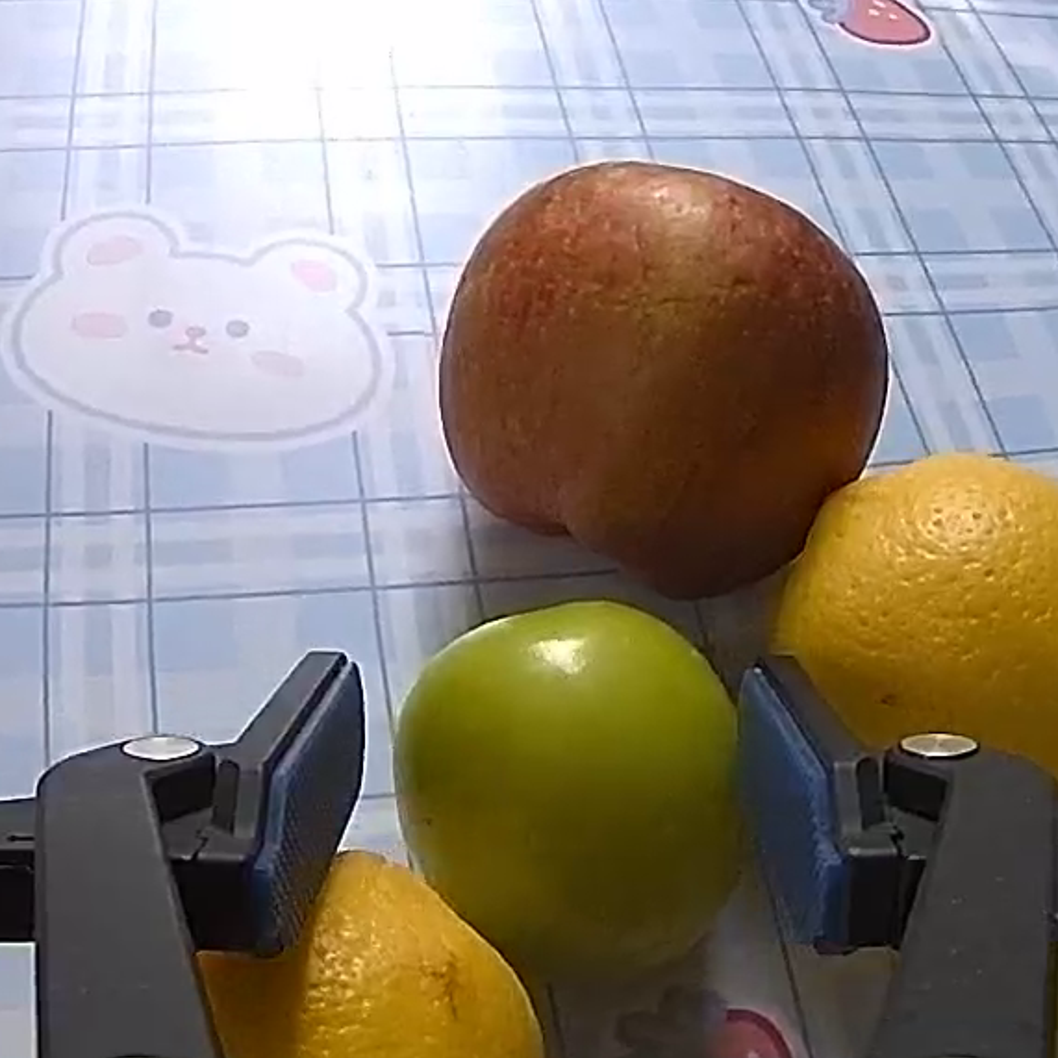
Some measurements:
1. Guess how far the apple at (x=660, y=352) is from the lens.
18.0 cm.
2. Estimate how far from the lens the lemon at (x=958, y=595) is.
16.5 cm.
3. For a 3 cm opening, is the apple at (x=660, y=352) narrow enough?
No.
